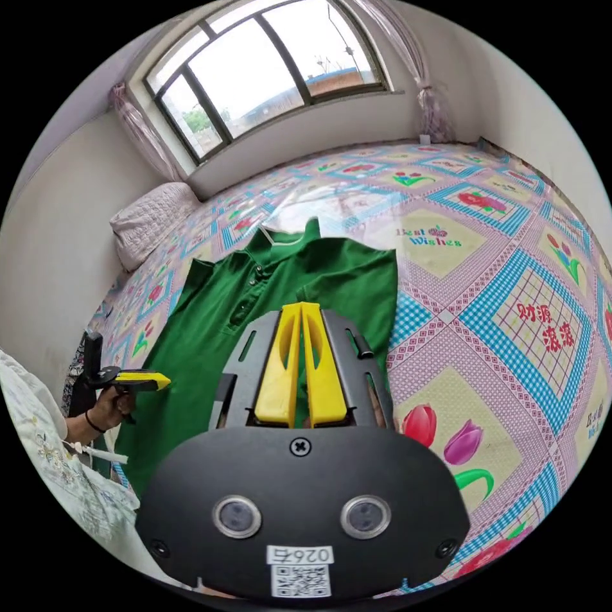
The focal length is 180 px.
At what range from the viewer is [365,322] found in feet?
0.808

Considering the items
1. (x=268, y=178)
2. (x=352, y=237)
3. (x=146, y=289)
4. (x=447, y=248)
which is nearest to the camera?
(x=447, y=248)

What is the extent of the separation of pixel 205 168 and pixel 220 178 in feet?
0.734

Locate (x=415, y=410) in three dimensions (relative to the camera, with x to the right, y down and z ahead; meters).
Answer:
(0.132, 0.124, 0.170)

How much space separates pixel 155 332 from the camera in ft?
1.606

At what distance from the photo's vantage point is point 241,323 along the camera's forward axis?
341 mm

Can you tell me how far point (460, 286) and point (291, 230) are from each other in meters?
0.441

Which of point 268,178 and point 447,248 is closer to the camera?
point 447,248

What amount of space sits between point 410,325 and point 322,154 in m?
1.579

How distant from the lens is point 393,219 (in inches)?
15.02

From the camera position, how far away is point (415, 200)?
0.405m

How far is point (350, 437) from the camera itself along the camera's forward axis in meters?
0.046

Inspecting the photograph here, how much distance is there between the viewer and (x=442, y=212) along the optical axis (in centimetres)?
34.0

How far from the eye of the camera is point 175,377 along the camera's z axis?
1.049 ft

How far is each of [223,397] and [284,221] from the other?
23.33 inches

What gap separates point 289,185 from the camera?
0.843m

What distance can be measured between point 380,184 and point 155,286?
3.753ft

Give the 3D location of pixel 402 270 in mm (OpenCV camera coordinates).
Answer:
(172, -63, 292)

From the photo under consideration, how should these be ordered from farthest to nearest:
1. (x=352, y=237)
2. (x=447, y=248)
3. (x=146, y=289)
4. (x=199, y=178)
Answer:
(x=199, y=178)
(x=146, y=289)
(x=352, y=237)
(x=447, y=248)

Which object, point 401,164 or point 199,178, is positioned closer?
point 401,164

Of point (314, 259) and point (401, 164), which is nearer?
point (314, 259)

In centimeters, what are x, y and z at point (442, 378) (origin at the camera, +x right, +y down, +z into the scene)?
(17.1, 9.0, 17.7)

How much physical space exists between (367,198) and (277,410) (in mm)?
596
